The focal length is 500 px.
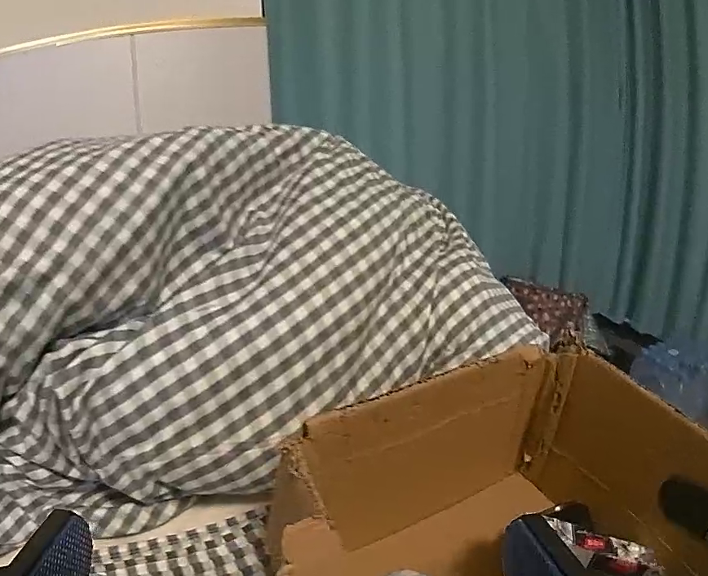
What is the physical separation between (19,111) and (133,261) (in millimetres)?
905

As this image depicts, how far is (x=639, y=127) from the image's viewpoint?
1871 mm

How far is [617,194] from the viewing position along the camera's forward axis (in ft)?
6.71

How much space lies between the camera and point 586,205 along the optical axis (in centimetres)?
199.7

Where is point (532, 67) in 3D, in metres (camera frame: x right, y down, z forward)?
(0.669, -0.835, 1.666)

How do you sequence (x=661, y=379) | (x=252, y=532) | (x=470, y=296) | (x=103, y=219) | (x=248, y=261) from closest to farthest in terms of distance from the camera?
(x=103, y=219), (x=252, y=532), (x=248, y=261), (x=470, y=296), (x=661, y=379)

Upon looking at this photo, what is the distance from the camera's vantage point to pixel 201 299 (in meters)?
0.41

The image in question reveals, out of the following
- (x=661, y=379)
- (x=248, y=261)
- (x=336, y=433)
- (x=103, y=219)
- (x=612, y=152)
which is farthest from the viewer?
(x=612, y=152)

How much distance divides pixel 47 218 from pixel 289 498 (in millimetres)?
275

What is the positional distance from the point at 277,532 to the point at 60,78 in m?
1.13

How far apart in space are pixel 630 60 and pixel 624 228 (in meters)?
0.78

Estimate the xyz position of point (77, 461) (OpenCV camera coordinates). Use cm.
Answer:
(-23.6, 14.3, 36.5)

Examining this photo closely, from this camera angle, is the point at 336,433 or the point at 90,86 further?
the point at 90,86

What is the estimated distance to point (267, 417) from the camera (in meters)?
0.40

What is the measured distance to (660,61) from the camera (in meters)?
1.72

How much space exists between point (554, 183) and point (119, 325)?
6.184 ft

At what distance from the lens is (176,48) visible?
1.07 meters

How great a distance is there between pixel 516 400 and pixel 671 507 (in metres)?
0.25

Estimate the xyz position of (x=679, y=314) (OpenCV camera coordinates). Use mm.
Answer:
(1457, 52, 1911)

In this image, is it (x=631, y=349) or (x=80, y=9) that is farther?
(x=631, y=349)

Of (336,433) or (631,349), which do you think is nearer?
(336,433)

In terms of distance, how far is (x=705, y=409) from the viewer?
1.50m

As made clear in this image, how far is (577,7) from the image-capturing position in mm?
1654
